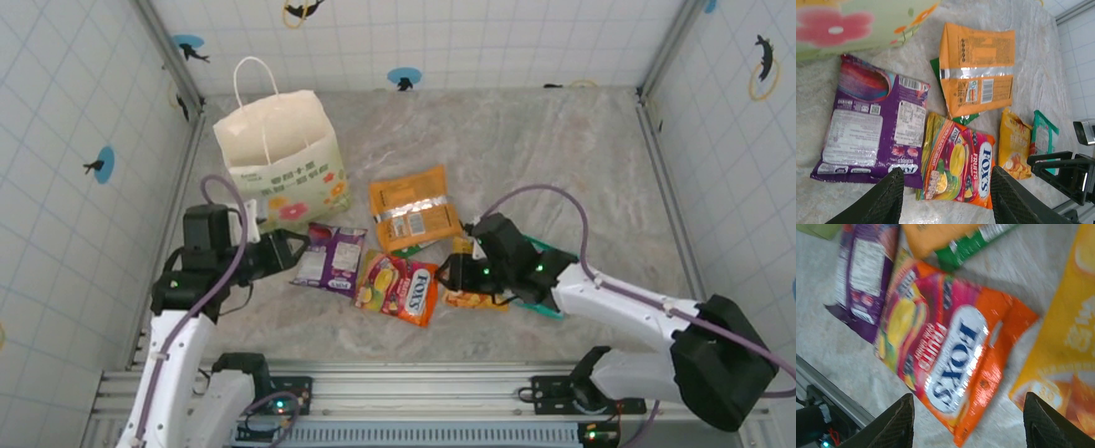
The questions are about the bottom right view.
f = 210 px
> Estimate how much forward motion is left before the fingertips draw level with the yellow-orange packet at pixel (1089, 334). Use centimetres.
Roughly 3.1 cm.
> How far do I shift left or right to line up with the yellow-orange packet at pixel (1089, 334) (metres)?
0.066 m to the right, roughly.
